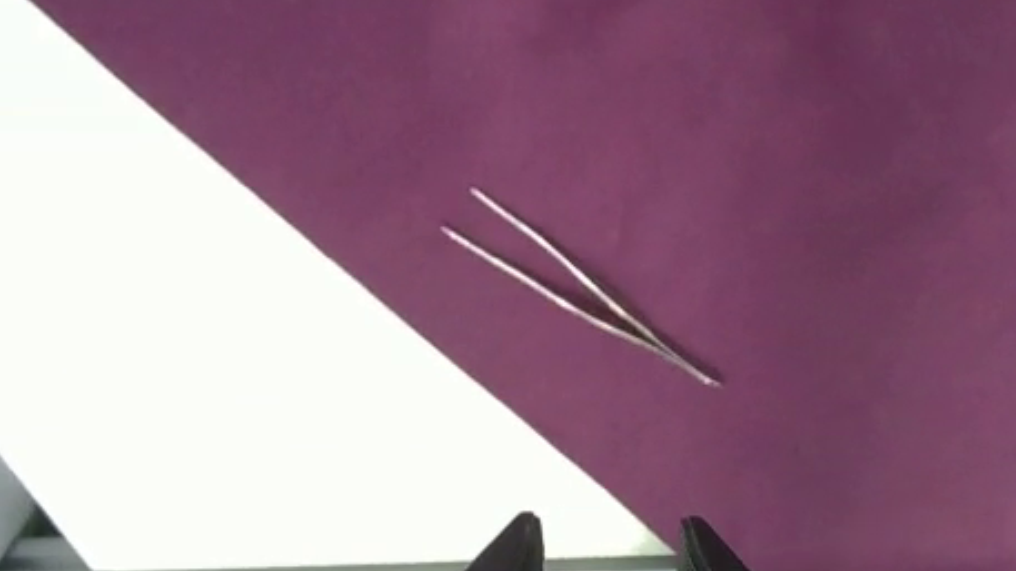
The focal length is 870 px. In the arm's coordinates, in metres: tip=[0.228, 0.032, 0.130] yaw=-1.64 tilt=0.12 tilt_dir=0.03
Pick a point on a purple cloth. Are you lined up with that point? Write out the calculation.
Purple cloth: pixel (934, 149)
Going straight down, the gripper lands at: (618, 190)
Error right in the picture ≈ 0.083 m
Error up in the picture ≈ 0.013 m
Picture right, in the arm's axes = (cos(yaw), sin(yaw)) = (cos(-1.64), sin(-1.64)) = (-0.069, -0.998)
Picture up, in the arm's axes = (-sin(yaw), cos(yaw)) = (0.998, -0.069)
Move = error right · picture right + error up · picture up = 0.083 · (-0.069, -0.998) + 0.013 · (0.998, -0.069) = (0.007, -0.084) m
New position = tip + move = (0.228, 0.032) + (0.007, -0.084) = (0.235, -0.052) m
Length of the move = √(0.007² + (-0.084)²) = 0.084 m
Lined up (within 0.02 m)? 0.084 ≥ 0.02, so no
